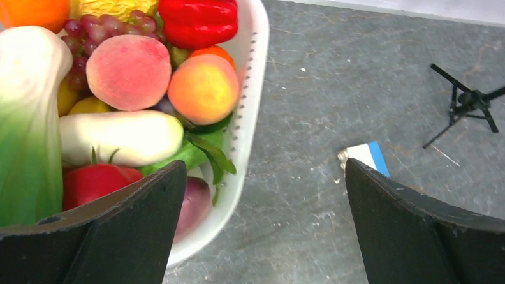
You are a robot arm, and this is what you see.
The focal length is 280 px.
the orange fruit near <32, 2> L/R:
left
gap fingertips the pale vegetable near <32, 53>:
229 millimetres
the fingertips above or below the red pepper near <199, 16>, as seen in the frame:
below
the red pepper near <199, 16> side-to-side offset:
76 millimetres to the left
